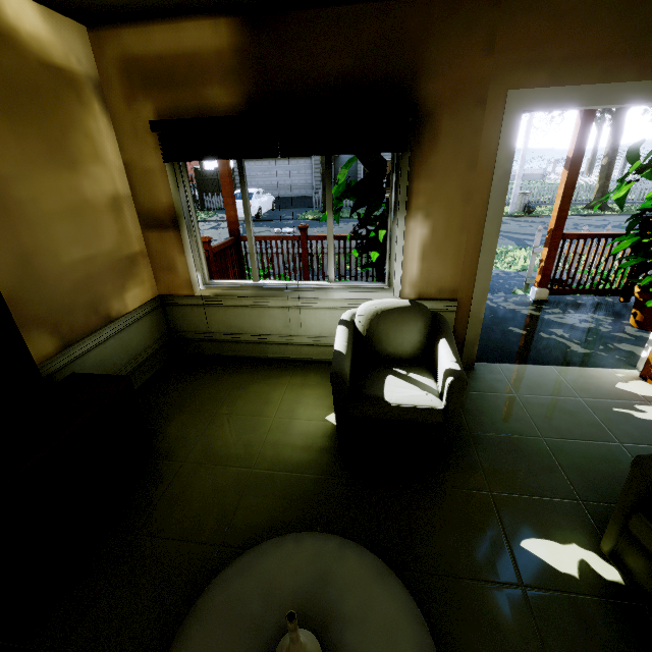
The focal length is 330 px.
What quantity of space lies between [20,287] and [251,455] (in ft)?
5.92

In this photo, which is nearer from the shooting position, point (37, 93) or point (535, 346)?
point (37, 93)

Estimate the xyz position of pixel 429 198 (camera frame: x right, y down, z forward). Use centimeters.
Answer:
(82, -101, 258)

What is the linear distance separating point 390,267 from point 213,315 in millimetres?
1819

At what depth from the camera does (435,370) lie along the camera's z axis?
2303mm

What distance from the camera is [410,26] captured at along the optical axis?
215 cm

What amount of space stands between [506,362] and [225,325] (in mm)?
2859

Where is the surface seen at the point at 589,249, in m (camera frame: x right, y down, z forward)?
(3.45, -1.01, 4.27)

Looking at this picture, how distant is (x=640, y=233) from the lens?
11.8 ft

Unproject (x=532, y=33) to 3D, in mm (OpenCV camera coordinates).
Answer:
(1319, -1872, 2084)

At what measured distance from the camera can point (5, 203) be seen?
6.31ft

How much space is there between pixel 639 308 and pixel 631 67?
2.52 m

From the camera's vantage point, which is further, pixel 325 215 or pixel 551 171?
pixel 551 171

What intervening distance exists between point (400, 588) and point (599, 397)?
252 cm

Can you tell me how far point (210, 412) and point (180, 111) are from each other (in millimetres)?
2418

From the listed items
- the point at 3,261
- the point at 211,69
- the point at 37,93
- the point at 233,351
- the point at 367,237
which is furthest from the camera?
the point at 367,237

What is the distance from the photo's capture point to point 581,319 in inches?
160

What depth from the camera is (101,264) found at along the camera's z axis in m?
2.61

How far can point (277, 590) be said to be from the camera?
1.24 m

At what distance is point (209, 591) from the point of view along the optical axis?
124 centimetres

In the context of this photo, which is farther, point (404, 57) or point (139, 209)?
point (139, 209)

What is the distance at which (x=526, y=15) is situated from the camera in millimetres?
2055

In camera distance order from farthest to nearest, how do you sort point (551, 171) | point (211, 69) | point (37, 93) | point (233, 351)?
point (551, 171), point (233, 351), point (211, 69), point (37, 93)
